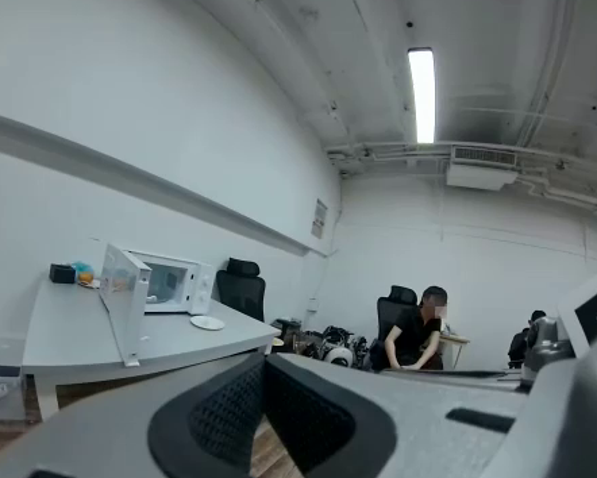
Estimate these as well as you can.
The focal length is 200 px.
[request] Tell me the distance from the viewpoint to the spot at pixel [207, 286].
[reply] 88.7 cm
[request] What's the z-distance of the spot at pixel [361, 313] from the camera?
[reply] 319.0 cm
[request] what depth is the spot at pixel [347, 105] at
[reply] 245.5 cm
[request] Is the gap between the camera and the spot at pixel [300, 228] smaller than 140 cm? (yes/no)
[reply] no
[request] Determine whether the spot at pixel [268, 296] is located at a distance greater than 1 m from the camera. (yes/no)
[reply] yes
